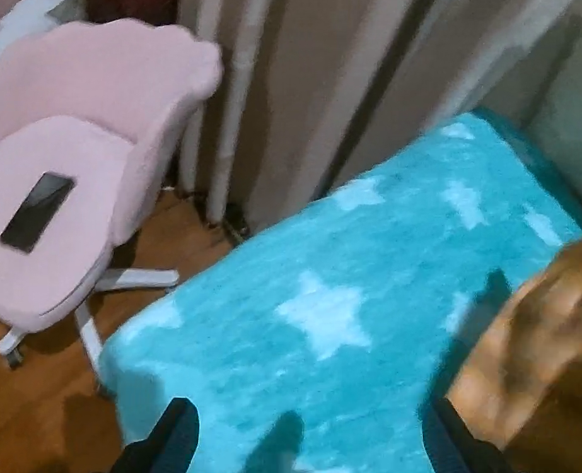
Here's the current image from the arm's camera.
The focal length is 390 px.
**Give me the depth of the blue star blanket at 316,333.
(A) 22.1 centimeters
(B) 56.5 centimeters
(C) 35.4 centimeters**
A

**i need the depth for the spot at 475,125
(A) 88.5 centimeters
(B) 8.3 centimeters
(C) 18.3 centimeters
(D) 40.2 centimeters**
D

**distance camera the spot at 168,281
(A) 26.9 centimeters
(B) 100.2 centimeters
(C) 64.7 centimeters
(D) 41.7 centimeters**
B

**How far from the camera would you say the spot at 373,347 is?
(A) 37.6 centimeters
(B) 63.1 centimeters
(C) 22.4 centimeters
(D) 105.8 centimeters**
C

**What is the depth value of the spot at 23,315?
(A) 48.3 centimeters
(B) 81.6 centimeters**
A

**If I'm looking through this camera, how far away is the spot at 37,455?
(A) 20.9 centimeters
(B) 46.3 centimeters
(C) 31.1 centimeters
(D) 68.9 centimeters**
D

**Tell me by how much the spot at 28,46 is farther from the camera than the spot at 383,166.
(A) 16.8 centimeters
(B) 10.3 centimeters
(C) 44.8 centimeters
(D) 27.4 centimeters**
D

